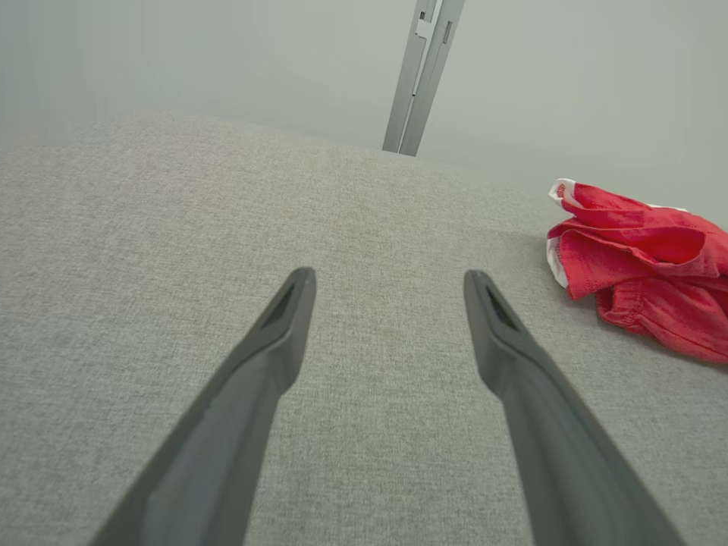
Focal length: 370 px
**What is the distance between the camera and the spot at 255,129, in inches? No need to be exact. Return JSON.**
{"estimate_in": 16}

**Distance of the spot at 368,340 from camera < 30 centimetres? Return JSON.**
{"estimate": true}

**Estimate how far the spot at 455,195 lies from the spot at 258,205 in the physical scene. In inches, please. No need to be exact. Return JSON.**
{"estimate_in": 8}

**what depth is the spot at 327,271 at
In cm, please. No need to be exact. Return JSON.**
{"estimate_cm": 25}

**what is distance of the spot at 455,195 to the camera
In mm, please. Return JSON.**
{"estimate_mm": 371}

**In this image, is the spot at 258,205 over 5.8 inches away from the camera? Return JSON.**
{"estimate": true}

